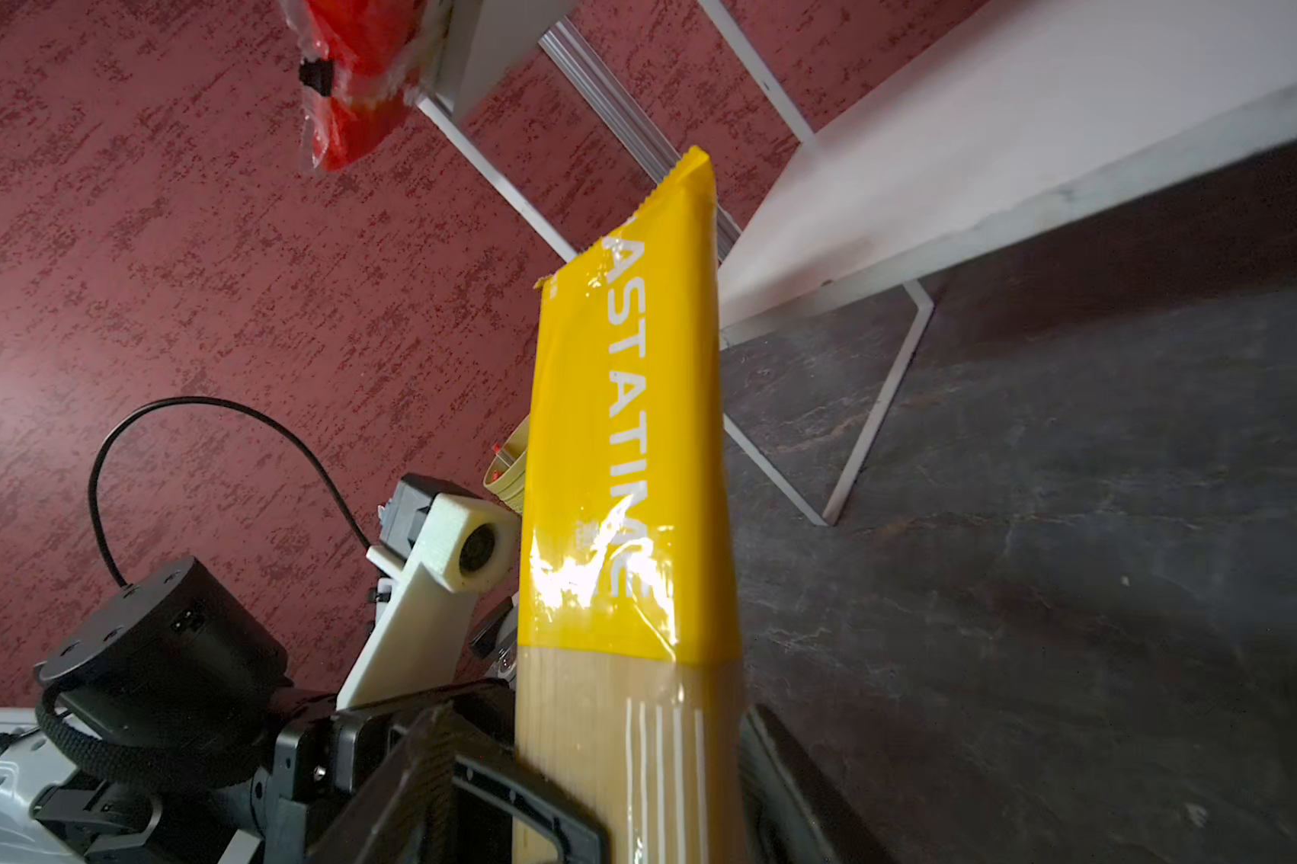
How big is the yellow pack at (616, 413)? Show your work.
True span ≈ 12.2 cm
Edges: (607, 236), (630, 656)
Span in pixels = √((630 − 607)² + (656 − 236)²) = 421 px
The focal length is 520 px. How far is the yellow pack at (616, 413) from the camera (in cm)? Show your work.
Depth = focal length × true span ÷ span in pixels = 520 × 12.2 ÷ 421 = 15.1 cm
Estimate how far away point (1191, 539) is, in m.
0.202
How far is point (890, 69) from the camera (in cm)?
47.7
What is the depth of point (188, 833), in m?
0.202
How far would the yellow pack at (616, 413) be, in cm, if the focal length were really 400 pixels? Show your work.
Depth = focal length × true span ÷ span in pixels = 400 × 12.2 ÷ 421 = 11.6 cm
